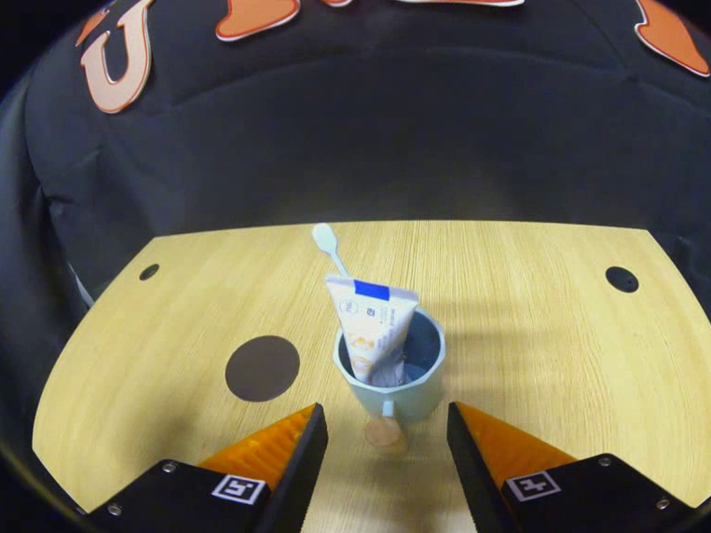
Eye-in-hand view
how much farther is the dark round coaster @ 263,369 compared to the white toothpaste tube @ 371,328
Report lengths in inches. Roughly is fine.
6
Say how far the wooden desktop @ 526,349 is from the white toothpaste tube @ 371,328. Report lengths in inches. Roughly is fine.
8
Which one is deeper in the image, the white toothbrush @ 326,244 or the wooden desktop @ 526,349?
wooden desktop
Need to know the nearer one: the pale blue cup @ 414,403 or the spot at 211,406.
pale blue cup @ 414,403
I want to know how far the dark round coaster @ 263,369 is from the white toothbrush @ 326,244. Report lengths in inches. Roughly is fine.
8
